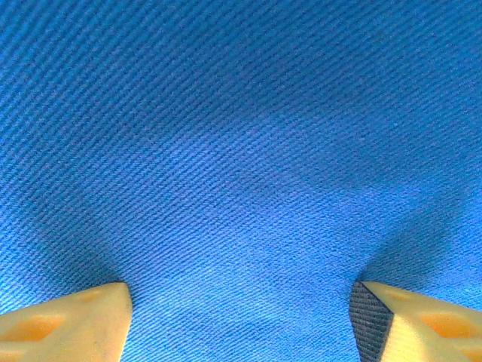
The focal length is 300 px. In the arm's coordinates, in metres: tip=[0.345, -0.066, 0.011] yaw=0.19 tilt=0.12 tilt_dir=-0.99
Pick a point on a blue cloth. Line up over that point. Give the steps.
Blue cloth: at (235, 158)
Where the gripper would land: (242, 288)
Offset right in the image ≈ -0.001 m
Offset up in the image ≈ 0.046 m
Image right, in the arm's axes = (cos(yaw), sin(yaw)) = (cos(0.19), sin(0.19)) = (0.982, 0.189)
Image up, in the arm's axes = (-sin(yaw), cos(yaw)) = (-0.189, 0.982)
Move = offset right × image right + offset up × image up = -0.001 × (0.982, 0.189) + 0.046 × (-0.189, 0.982) = (-0.010, 0.045) m
Goal = tip + move = (0.345, -0.066) + (-0.010, 0.045) = (0.335, -0.021) m
Distance to move = √((-0.010)² + 0.045²) = 0.046 m
Lined up before the move (within 0.02 m)? 0.046 ≥ 0.02, so no
